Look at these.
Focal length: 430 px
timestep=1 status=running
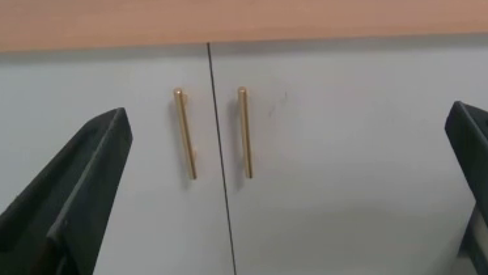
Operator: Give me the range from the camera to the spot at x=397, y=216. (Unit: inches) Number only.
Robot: 27.4
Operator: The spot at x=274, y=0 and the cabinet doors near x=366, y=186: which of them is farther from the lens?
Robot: cabinet doors near x=366, y=186
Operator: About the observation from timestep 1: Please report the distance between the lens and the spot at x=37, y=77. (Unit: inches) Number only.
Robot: 20.8
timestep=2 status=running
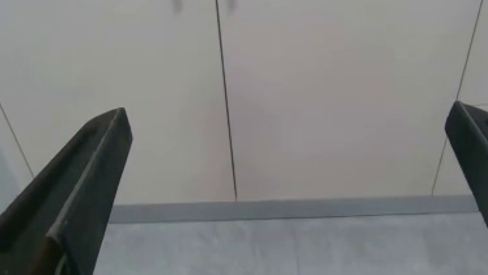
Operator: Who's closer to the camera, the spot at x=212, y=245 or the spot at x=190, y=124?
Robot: spot at x=190, y=124
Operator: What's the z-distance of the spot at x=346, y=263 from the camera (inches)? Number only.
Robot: 35.2
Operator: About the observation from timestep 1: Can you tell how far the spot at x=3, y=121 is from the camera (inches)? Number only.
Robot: 22.4
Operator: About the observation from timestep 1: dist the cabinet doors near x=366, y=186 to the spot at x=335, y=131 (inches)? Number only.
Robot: 4.9
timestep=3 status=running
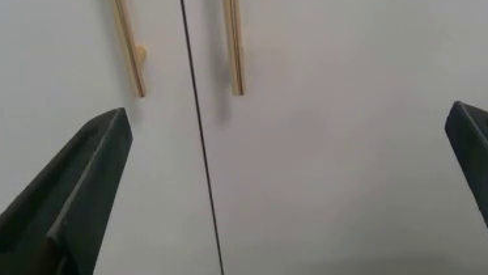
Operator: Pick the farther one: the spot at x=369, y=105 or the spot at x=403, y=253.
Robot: spot at x=403, y=253
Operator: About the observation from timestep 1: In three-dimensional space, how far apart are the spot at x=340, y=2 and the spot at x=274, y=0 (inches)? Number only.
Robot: 3.4
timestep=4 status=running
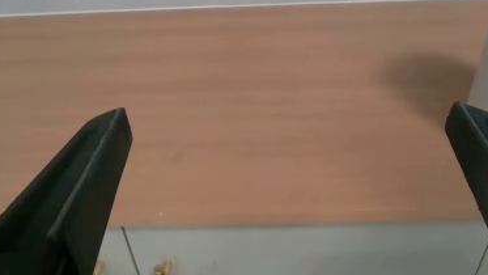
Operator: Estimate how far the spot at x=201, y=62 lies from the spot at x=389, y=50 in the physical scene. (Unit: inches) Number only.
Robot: 12.0
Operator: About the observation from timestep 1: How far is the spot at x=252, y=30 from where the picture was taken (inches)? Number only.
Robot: 19.0
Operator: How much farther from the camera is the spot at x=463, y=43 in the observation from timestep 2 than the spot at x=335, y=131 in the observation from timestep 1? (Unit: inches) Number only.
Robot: 3.7
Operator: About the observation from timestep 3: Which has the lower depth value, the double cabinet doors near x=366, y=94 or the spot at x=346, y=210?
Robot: double cabinet doors near x=366, y=94
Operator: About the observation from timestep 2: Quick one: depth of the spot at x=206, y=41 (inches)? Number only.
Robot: 26.7
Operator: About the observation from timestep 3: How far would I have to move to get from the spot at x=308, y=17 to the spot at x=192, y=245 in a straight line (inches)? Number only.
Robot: 11.2
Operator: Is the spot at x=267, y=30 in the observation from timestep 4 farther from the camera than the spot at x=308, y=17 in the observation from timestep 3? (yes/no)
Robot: yes
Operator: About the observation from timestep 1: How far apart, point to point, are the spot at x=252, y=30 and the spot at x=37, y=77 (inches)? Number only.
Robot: 10.6
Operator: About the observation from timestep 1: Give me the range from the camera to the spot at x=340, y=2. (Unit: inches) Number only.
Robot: 21.6
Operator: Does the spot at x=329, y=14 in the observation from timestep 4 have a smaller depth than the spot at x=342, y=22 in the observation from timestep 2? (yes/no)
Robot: no
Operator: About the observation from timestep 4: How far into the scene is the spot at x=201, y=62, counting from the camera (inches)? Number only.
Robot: 26.8
